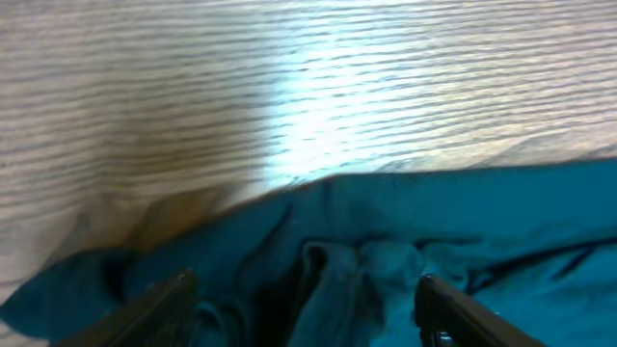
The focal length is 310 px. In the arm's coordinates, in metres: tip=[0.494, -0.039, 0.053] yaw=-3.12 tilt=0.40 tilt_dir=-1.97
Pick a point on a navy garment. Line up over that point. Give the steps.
Navy garment: at (309, 261)
Going straight down, the gripper lands at: (287, 233)
Gap right in the picture: about 0.011 m
Gap up in the picture: about -0.013 m
Picture right, in the arm's axes = (cos(yaw), sin(yaw)) = (cos(-3.12), sin(-3.12)) = (-1.000, -0.022)
Picture up, in the arm's axes = (-sin(yaw), cos(yaw)) = (0.022, -1.000)
Move = gap right * picture right + gap up * picture up = 0.011 * (-1.000, -0.022) + (-0.013) * (0.022, -1.000) = (-0.011, 0.013) m
Target = tip + move = (0.494, -0.039) + (-0.011, 0.013) = (0.483, -0.026) m
Distance to move = sqrt((-0.011)^2 + 0.013^2) = 0.017 m
Already lined up (within 0.02 m)? 0.017 < 0.02, so yes
